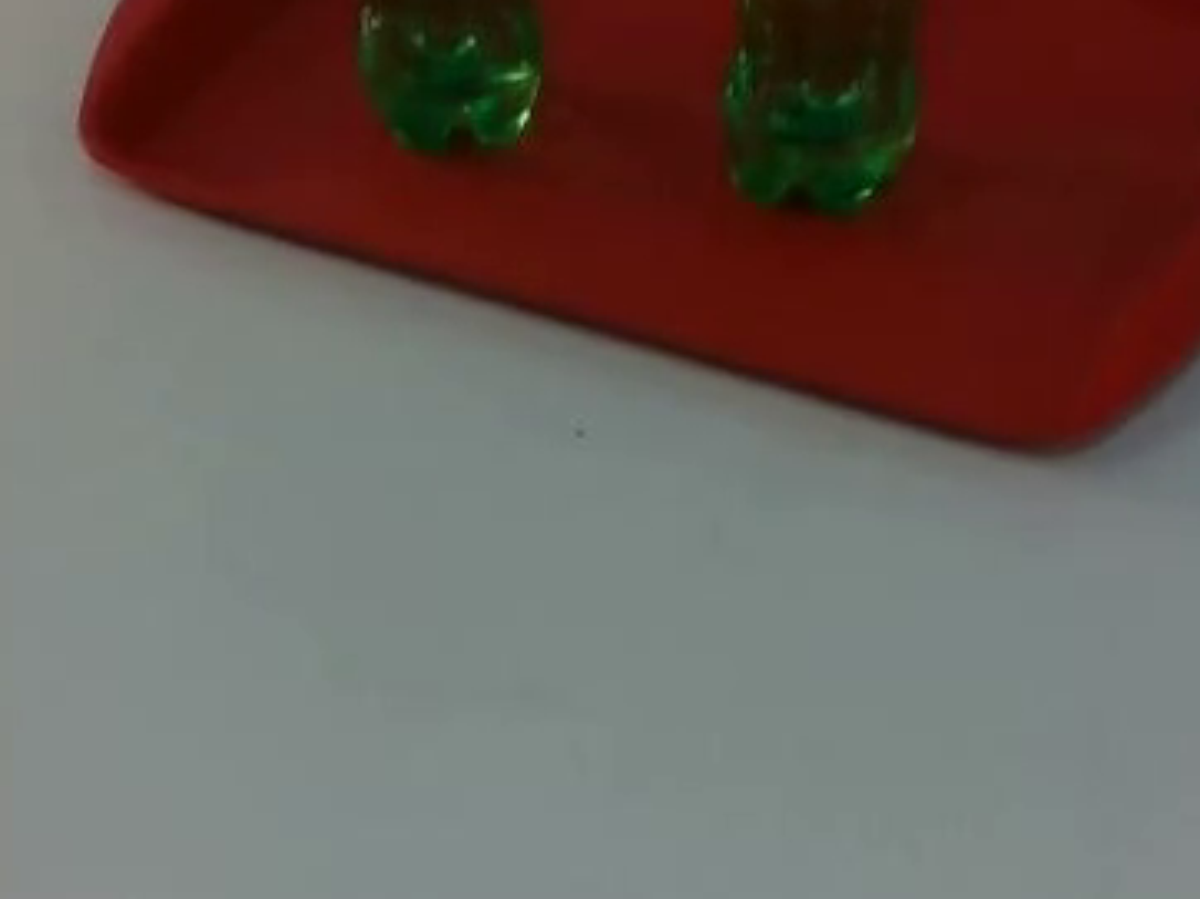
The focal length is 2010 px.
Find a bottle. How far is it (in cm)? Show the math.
Location: (820, 101)
Opposite edges: (740, 39), (912, 50)
Size in the image = √((912 − 740)² + (50 − 39)²) = 172 px
Actual size ≈ 5.1 cm
Distance = focal length × actual size / size in the image = 2010 × 5.1 / 172 = 59.6 cm
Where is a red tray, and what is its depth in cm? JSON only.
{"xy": [1128, 97], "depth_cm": 67.0}
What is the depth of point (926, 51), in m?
0.690
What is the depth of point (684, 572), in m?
0.544
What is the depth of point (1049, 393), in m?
0.578
